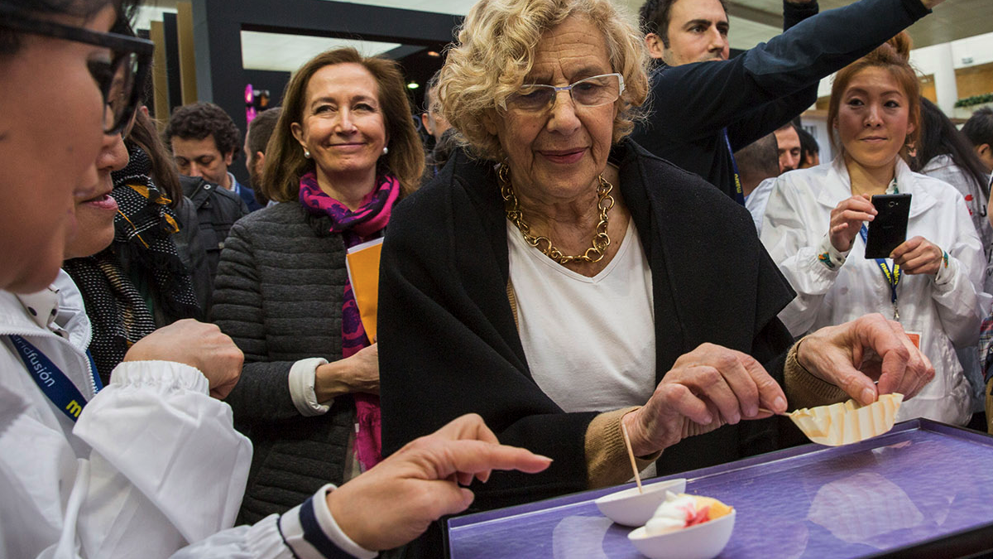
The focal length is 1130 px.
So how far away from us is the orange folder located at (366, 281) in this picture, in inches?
About 76.2 in
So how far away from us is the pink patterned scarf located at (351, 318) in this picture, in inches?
About 76.5 in
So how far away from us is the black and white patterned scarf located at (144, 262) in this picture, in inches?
About 74.3 in
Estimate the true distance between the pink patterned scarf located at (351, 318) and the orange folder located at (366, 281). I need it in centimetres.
About 7.0 cm
